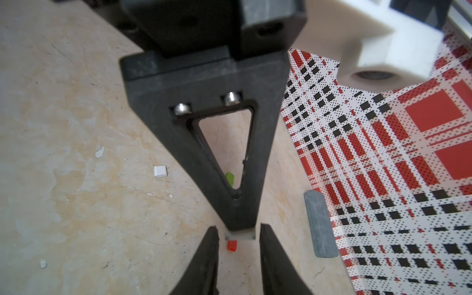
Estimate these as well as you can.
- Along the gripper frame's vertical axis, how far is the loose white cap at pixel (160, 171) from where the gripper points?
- down 73 mm
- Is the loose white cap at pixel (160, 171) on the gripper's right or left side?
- left
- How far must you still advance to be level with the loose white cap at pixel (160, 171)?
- about 167 mm
